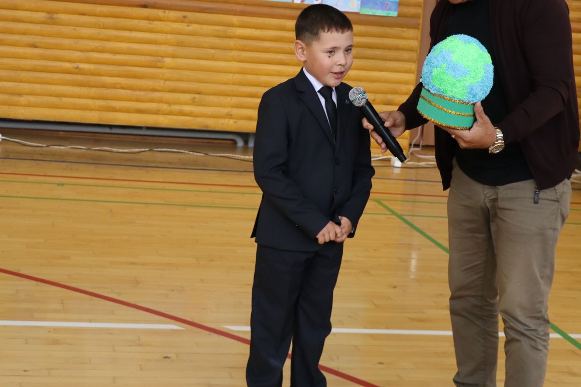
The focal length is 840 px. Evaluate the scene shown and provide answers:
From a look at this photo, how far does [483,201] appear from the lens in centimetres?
238

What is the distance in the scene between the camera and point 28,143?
702 centimetres

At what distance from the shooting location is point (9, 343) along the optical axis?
3.05 meters

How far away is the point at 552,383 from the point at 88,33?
5429mm

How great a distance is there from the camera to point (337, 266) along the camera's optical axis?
261 cm

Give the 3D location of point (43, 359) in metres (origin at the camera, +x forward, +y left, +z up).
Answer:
(2.94, 0.86, -0.58)

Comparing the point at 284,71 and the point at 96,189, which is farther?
the point at 284,71

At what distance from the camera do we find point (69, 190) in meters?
5.57

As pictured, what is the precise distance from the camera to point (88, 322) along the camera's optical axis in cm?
332

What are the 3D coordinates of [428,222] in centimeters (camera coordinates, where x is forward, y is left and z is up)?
(562, -92, -19)

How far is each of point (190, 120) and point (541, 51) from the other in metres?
5.66

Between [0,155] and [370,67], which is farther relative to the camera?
[370,67]

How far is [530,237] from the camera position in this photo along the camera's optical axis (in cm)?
228

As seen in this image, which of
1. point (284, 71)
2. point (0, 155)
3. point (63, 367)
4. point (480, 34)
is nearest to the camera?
point (480, 34)

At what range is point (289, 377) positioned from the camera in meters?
2.96

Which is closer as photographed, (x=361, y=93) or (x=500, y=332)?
(x=361, y=93)

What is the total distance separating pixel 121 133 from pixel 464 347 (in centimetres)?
571

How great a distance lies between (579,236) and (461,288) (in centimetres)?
331

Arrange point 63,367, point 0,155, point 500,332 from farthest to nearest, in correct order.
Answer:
1. point 0,155
2. point 500,332
3. point 63,367

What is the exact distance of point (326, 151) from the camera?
2.50 meters

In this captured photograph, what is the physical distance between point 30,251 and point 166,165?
267 cm

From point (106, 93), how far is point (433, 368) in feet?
16.5

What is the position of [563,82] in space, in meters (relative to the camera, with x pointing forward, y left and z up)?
(2.19, -0.71, 0.29)
